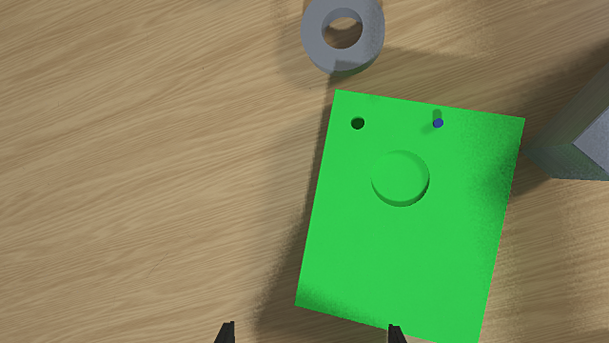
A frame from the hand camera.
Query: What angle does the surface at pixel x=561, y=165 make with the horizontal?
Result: 90 degrees
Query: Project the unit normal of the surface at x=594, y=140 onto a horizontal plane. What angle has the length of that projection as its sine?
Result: 0 degrees
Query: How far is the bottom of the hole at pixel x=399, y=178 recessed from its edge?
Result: 0.3 centimetres
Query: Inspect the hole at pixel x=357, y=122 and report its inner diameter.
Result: 1.0 centimetres
